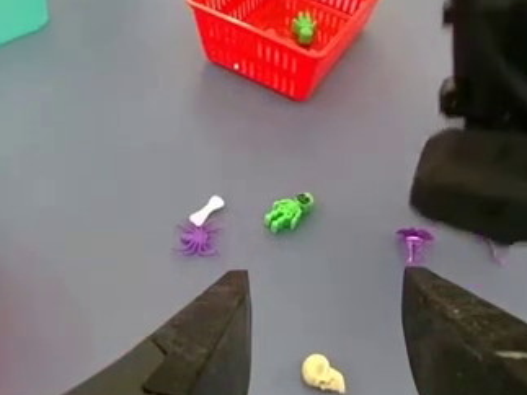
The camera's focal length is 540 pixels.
Rotate the picture so its right edge becomes the top. Is the green skeleton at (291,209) now below or above the purple spider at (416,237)? Answer: below
Which way would a fan aimed from the green skeleton at the purple spider push the air, left or right as seen by the camera? Answer: right
